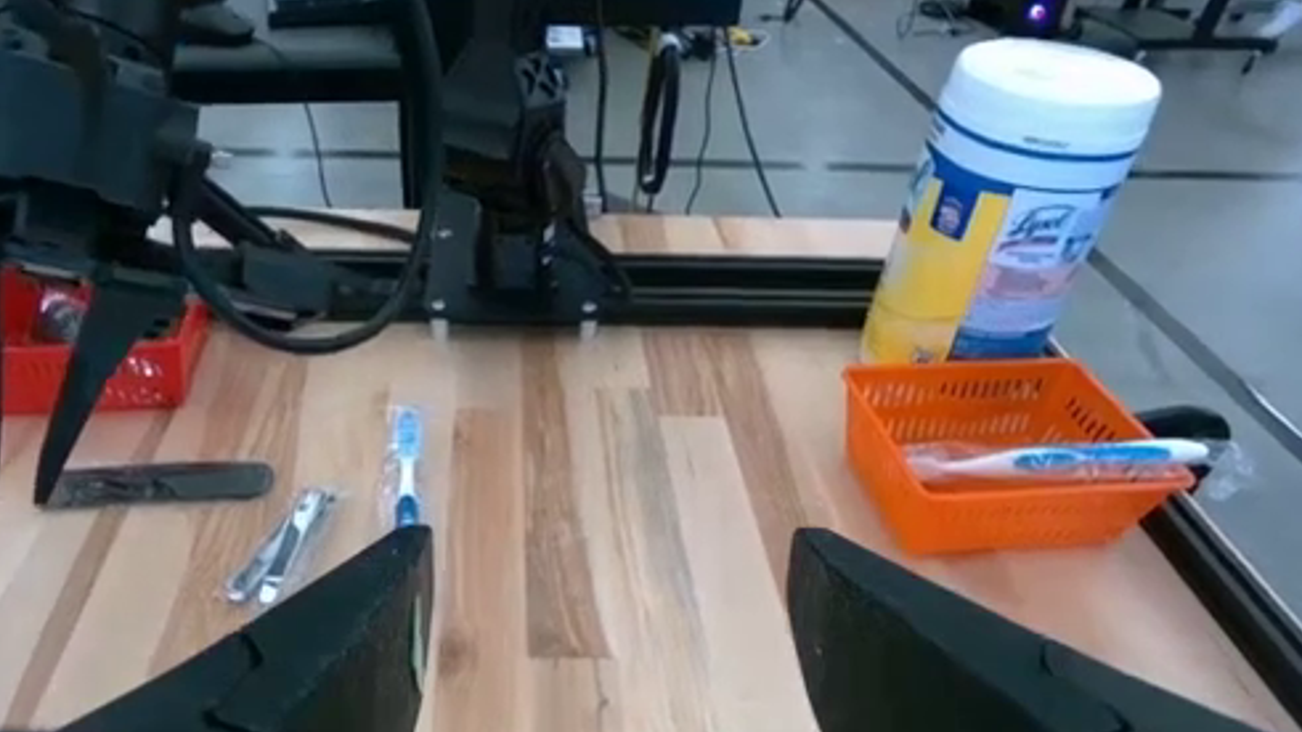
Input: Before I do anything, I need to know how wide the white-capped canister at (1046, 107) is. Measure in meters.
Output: 0.106m
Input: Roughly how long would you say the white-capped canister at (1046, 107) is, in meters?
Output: 0.184m
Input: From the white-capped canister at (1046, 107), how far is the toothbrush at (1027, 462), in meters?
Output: 0.189m
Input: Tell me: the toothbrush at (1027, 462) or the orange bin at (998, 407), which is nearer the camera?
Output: The toothbrush
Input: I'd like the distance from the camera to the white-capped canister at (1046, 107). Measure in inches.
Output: 17.8in
